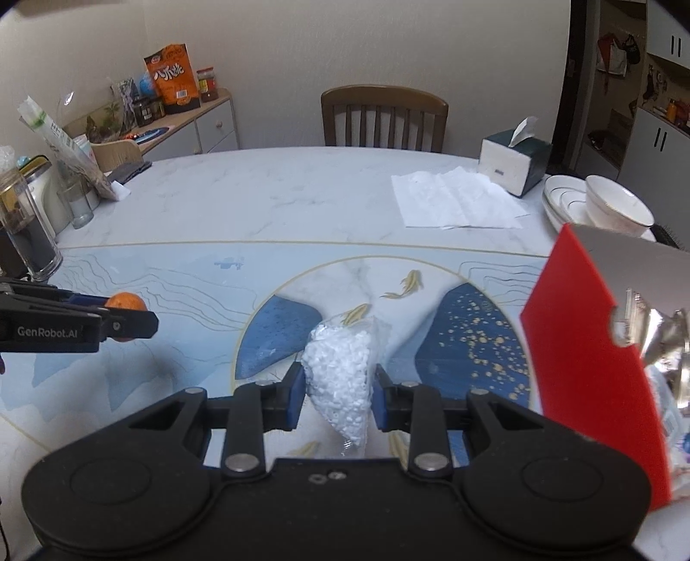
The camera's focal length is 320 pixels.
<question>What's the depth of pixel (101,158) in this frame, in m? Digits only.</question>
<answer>0.595</answer>
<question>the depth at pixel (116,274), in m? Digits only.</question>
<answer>0.339</answer>
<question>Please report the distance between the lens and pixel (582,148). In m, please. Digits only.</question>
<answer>2.052</answer>
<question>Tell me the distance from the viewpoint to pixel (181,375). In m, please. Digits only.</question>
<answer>0.242</answer>
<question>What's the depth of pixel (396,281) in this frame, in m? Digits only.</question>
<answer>0.313</answer>
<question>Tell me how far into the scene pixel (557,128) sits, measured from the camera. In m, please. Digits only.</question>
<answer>2.142</answer>
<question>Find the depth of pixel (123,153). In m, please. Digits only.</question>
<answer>0.596</answer>
